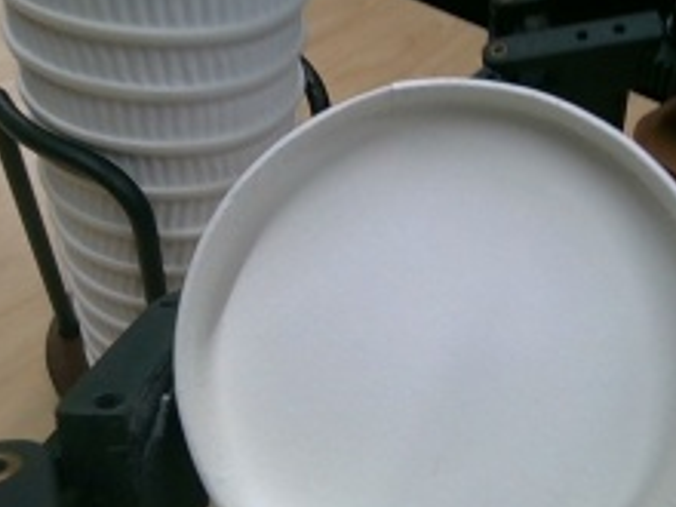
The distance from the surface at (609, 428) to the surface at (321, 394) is 32 millimeters.
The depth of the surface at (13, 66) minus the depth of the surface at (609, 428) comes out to 363 millimeters.
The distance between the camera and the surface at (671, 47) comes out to 176 millimeters.
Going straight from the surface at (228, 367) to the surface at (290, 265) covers 14 millimeters.
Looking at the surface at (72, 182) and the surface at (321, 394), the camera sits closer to the surface at (321, 394).
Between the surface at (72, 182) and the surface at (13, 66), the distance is 295 millimeters.
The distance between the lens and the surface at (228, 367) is 77 millimeters.
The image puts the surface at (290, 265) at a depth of 77 millimeters.
